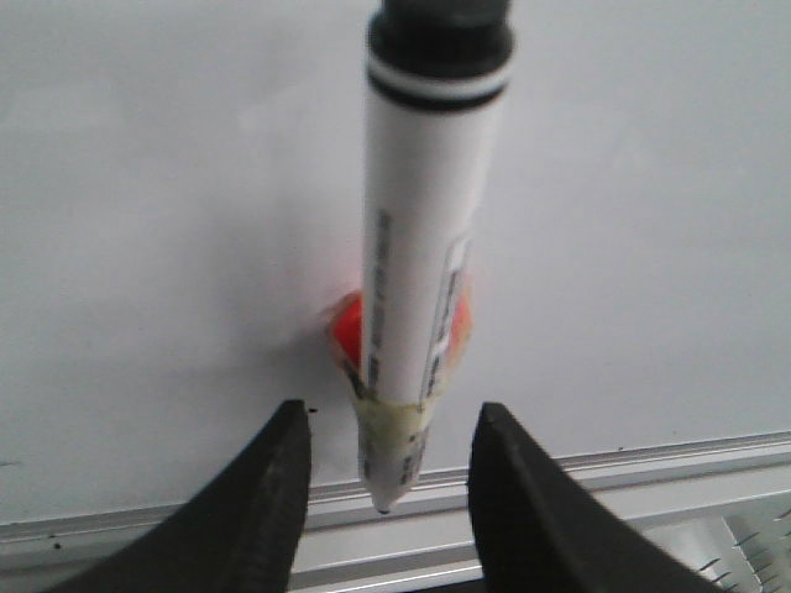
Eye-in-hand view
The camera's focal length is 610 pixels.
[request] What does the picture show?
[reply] A white, pen-like object with a black end is in front of something red on a pale grey surface, with two dark fingertips at the bottom edge.
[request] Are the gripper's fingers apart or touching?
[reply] The gripper's fingers are apart.
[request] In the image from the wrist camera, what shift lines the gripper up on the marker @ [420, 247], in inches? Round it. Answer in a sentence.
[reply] That's 0 inches to the right and 2 inches up.
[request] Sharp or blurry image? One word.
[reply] Blurry
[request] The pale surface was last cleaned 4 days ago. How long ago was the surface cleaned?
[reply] It was last cleaned 4 days ago.
